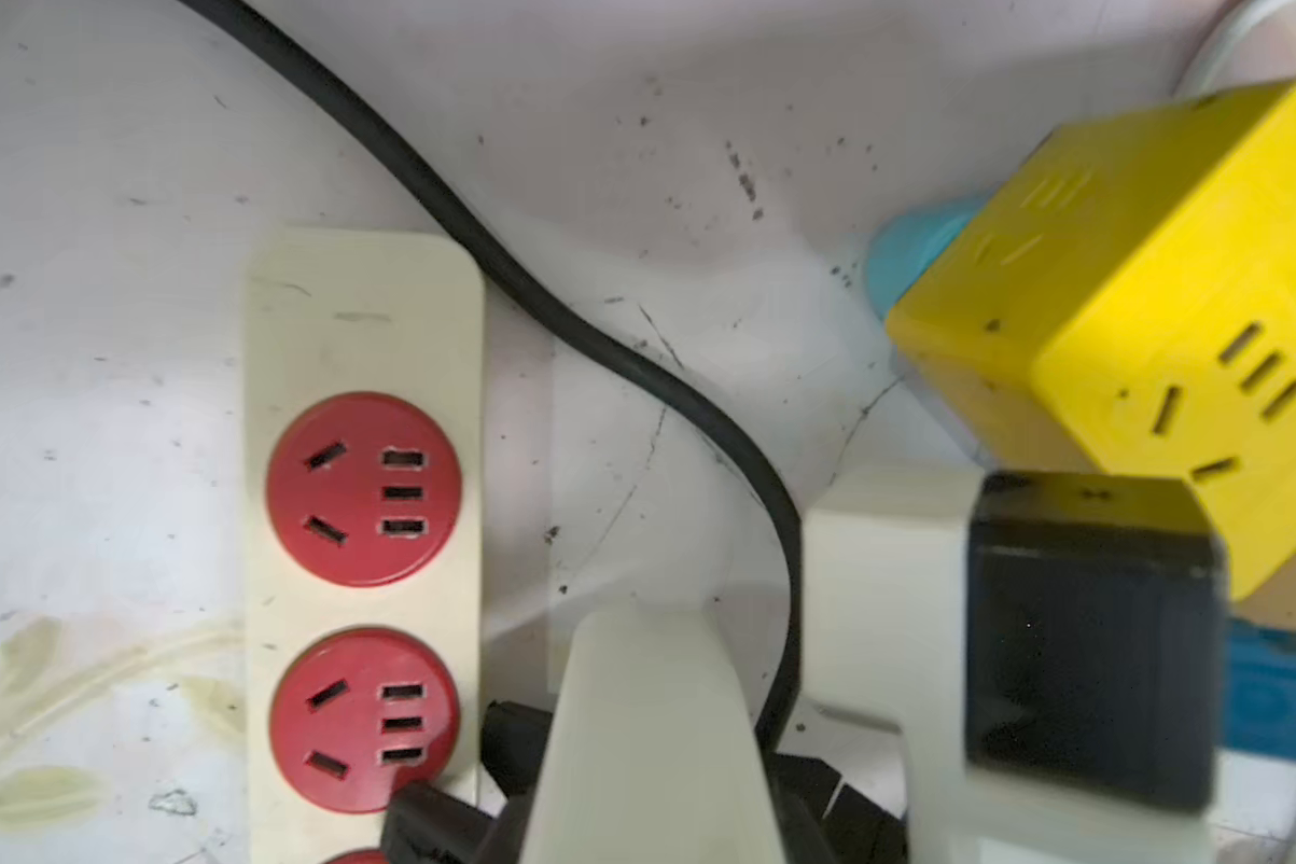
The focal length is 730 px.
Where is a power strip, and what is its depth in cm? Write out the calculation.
Position in the image: (366, 307)
Edge pixels: (245, 661), (481, 663)
Size in pixels = sqrt((481 - 245)^2 + (663 - 661)^2) = 236 px
True size: about 4.6 cm
Depth = focal length * true size / size in pixels = 730 * 4.6 / 236 = 14.2 cm
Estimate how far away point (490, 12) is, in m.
0.167
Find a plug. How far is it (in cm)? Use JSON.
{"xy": [649, 808], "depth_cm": 6.7}
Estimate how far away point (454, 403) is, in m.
0.147
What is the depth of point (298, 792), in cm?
14.6
